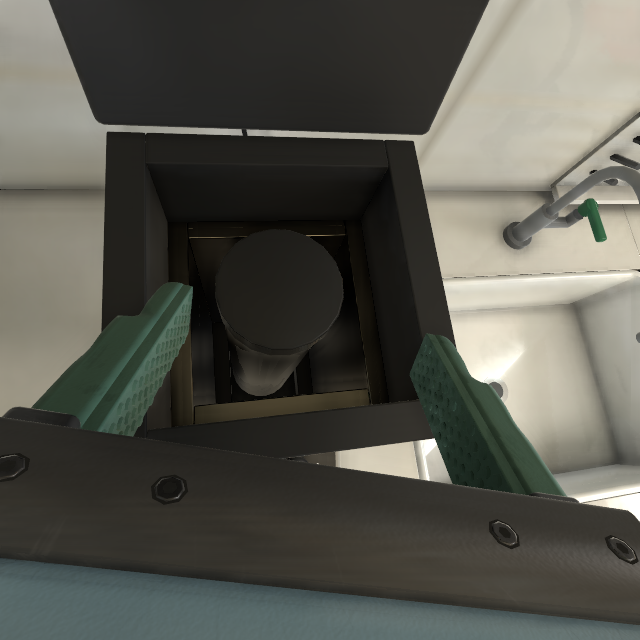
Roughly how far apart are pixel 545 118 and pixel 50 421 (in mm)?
666

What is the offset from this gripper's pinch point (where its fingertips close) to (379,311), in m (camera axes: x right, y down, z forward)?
(0.041, -0.010, 0.094)

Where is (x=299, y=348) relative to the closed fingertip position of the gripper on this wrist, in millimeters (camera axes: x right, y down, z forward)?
(-6, 9, 43)

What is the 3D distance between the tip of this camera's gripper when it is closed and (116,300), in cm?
8.6

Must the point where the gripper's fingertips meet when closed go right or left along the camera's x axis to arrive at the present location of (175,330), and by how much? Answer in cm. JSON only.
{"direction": "left", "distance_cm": 4.1}

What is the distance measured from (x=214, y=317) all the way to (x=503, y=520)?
37.1 cm

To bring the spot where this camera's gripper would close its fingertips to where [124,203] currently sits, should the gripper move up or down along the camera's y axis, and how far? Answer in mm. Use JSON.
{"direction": "up", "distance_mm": 59}

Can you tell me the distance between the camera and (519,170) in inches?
26.23

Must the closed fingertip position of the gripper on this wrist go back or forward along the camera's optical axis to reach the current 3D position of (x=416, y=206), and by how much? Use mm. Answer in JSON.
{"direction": "forward", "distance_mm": 61}

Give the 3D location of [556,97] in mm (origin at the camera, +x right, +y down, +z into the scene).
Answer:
(303, -285, 515)

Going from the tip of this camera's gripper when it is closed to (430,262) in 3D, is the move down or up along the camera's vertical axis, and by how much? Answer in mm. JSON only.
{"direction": "up", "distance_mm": 34}

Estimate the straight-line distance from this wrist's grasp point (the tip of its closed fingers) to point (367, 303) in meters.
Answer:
0.107

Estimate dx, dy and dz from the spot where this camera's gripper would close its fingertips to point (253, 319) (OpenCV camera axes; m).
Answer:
(-0.027, -0.005, 0.038)

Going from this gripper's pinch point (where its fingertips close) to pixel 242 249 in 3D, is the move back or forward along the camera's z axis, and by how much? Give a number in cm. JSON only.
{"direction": "forward", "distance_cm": 4.7}

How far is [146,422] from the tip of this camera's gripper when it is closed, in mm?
76

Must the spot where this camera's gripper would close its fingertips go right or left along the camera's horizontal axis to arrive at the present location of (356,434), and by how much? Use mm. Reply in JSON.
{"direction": "right", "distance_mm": 20}

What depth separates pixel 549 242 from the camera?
2.330 feet

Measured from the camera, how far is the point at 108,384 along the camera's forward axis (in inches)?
3.45

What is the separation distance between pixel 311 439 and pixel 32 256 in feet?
1.822

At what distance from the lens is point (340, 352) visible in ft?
0.981
